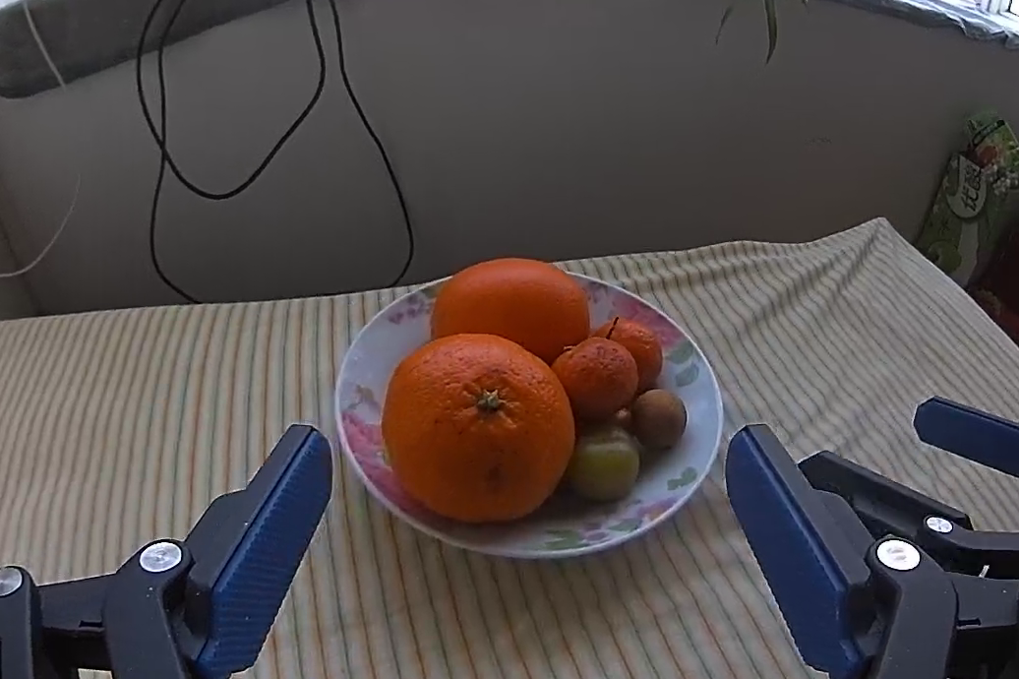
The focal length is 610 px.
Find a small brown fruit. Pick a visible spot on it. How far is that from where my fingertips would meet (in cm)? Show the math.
Where the fingertips would meet: pixel (528, 429), depth ≈ 13.1 cm
Small brown fruit: pixel (660, 416), depth ≈ 25.3 cm
Ahead = object depth − fingertip depth = 25.3 − 13.1 = 12.2 cm
Right of the fingertips ≈ 5.7 cm
Down from the fingertips ≈ 2.8 cm
Straight-line distance = √(ahead² + right² + down²) = √(12.2² + 5.7² + 2.8²) = 13.8 cm
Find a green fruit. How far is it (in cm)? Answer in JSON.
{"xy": [606, 468], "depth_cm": 22.9}
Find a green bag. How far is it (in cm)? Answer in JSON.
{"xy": [980, 188], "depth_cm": 66.2}
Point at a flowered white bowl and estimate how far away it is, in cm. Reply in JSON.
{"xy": [689, 463], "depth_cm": 24.2}
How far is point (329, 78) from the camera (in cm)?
46.1
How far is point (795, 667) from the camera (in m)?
0.185
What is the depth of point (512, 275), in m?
0.278
